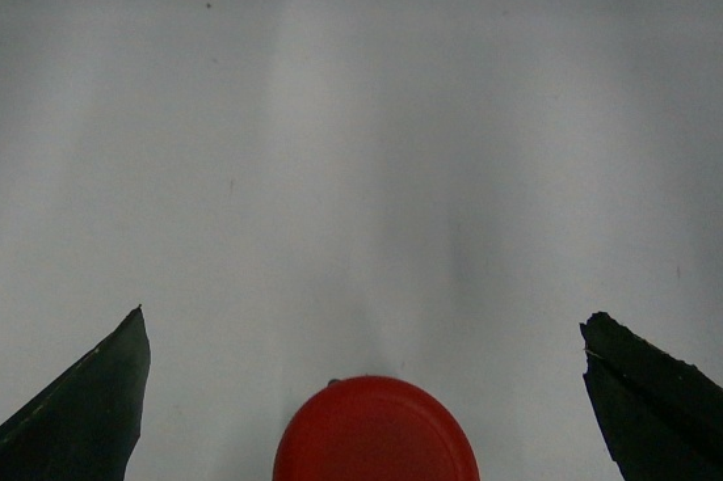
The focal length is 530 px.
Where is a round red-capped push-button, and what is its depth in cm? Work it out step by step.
Location: (375, 458)
Opposite edges: (277, 452), (473, 452)
Size in pixels = 473 − 277 = 196 px
True size ≈ 3.7 cm
Distance from the camera = focal length × true size / size in pixels = 530 × 3.7 / 196 = 10.0 cm
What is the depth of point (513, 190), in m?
0.198
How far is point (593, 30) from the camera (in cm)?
22.7
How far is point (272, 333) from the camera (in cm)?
18.1
